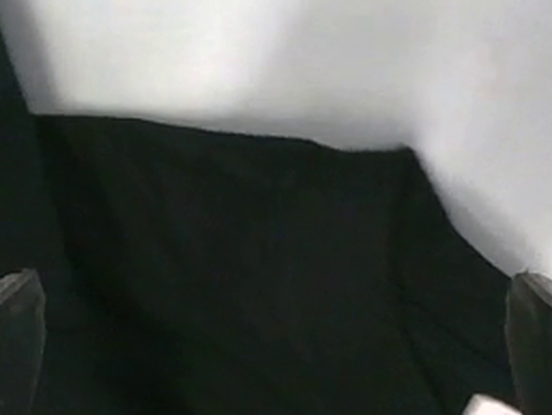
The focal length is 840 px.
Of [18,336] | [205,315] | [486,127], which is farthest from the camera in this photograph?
[205,315]

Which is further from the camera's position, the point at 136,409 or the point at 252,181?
the point at 136,409

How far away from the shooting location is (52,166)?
0.761ft

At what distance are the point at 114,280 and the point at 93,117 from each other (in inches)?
1.80

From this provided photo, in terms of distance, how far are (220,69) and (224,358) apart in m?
0.079

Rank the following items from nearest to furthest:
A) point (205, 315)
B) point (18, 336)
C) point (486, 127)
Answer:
point (18, 336) → point (486, 127) → point (205, 315)

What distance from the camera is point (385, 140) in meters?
0.215

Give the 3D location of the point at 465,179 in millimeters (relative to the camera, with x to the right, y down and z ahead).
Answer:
(48, -7, 212)

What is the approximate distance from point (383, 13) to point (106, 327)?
115mm

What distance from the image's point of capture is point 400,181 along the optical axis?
21.0cm

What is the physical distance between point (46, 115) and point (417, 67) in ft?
0.333

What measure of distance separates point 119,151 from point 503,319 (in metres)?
0.110

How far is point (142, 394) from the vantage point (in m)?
0.241

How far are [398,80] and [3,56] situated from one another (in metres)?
0.106

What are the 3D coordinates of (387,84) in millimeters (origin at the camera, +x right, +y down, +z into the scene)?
(28, -31, 211)

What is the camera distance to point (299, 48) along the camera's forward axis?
0.702 ft

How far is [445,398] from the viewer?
8.79 inches

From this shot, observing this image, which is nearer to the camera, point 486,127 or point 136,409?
point 486,127

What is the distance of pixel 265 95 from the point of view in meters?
0.219

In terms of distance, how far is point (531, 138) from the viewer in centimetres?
20.6

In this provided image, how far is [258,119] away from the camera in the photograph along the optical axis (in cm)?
22.1

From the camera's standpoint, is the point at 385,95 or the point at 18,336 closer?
the point at 18,336

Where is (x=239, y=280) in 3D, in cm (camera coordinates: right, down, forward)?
(-1.0, 2.0, 22.7)
